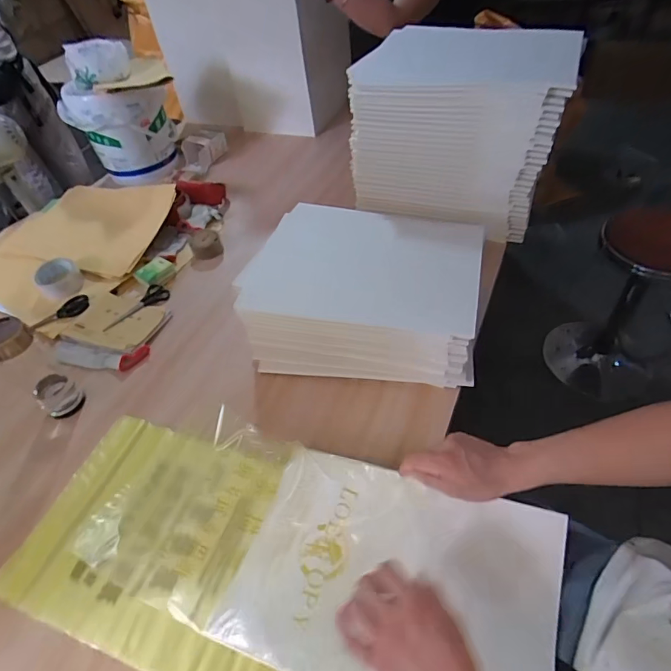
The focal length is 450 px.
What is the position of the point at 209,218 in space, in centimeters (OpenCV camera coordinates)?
(-31.4, -29.3, 112.2)

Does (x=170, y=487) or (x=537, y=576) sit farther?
(x=170, y=487)

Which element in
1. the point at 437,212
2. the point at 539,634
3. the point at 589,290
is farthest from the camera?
the point at 589,290

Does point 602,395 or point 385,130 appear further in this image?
point 602,395

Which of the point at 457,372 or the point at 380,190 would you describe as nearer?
the point at 457,372

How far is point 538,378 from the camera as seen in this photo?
1.762 meters

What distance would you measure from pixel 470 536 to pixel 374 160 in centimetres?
74.1

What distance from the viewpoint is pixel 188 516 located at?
0.631 m

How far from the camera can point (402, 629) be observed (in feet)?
1.415

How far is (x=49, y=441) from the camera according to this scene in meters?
0.745

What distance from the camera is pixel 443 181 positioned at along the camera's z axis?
3.078 feet

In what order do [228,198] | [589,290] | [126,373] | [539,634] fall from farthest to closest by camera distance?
1. [589,290]
2. [228,198]
3. [126,373]
4. [539,634]

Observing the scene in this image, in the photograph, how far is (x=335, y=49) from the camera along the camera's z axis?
4.272 feet

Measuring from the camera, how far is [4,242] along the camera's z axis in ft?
3.499

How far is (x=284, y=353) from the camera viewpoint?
2.602ft

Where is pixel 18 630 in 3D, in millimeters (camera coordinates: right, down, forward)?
(-400, 372, 567)

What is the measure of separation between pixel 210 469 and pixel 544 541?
45.3 centimetres

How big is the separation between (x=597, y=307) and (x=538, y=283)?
25.7 cm

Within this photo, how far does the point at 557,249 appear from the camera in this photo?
6.808 ft

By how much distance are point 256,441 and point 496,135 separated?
0.686 m

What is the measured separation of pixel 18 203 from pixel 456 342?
4.007ft

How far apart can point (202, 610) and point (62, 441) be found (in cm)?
39.3

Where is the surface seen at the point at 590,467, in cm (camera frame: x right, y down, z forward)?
(28.7, 14.9, 50.7)
